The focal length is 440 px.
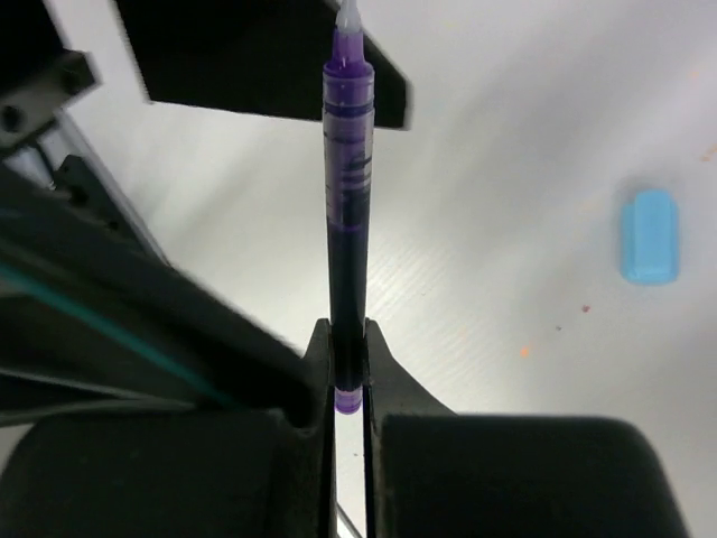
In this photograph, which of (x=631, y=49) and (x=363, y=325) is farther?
(x=631, y=49)

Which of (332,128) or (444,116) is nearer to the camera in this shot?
(332,128)

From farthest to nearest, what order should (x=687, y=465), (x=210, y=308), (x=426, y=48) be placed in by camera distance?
(x=426, y=48), (x=687, y=465), (x=210, y=308)

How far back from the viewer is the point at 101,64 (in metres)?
0.40

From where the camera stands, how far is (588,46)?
0.768 feet

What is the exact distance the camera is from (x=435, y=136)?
0.27 meters

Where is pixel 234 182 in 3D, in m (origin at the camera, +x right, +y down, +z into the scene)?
(-0.093, -0.067, 0.333)

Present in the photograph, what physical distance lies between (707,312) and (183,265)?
1.133 feet

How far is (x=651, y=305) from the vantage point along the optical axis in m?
0.22

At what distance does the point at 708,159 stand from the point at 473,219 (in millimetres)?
116

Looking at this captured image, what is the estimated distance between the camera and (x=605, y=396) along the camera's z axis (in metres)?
0.23

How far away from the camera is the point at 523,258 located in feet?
0.81

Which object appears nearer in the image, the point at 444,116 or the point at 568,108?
the point at 568,108

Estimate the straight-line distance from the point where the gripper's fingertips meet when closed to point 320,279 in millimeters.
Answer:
156

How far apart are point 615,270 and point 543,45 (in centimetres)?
13.1

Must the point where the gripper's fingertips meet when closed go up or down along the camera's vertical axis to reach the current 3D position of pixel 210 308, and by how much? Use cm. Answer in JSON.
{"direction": "up", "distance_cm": 1.6}

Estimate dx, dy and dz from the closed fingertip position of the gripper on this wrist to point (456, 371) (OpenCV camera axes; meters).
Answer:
(0.062, 0.041, 0.116)

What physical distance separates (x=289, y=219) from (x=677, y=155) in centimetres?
23.1

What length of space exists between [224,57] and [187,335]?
0.09 metres

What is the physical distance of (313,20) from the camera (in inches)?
4.05

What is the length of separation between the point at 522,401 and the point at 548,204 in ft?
0.37

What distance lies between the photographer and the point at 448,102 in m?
0.27

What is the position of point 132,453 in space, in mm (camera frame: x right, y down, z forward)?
(-17, 14, 33)

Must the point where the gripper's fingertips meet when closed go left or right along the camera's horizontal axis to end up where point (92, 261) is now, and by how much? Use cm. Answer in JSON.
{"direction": "left", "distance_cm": 2.4}

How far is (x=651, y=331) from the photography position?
22.3cm

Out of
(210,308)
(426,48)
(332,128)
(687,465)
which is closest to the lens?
(210,308)

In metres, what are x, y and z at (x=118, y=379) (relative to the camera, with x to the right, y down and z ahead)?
(-0.028, 0.013, 0.050)
